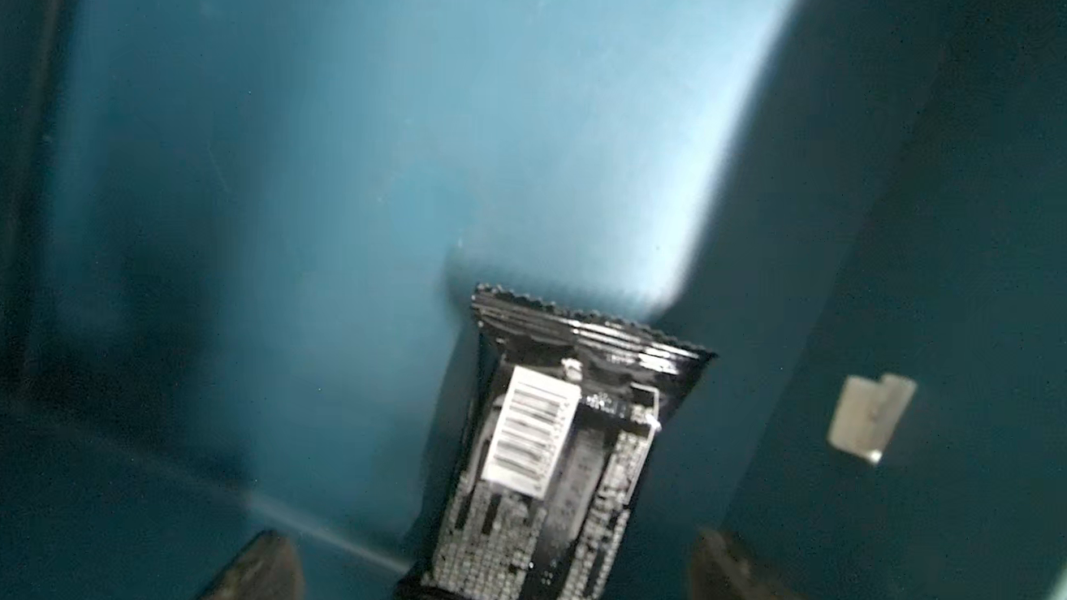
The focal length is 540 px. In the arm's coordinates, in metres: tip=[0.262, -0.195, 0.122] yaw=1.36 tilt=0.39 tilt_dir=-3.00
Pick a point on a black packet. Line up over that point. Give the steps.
Black packet: at (592, 377)
Spot straight below the gripper: (511, 462)
Offset right in the image: about 0.019 m
Offset up in the image: about 0.018 m
Image right, in the arm's axes = (cos(yaw), sin(yaw)) = (cos(1.36), sin(1.36)) = (0.209, 0.978)
Image up, in the arm's axes = (-sin(yaw), cos(yaw)) = (-0.978, 0.209)
Move = offset right * image right + offset up * image up = 0.019 * (0.209, 0.978) + 0.018 * (-0.978, 0.209) = (-0.014, 0.022) m
Goal = tip + move = (0.262, -0.195) + (-0.014, 0.022) = (0.248, -0.173) m
Length of the move = sqrt((-0.014)^2 + 0.022^2) = 0.026 m
Lined up before moving (within 0.02 m)? 0.026 >= 0.02, so no
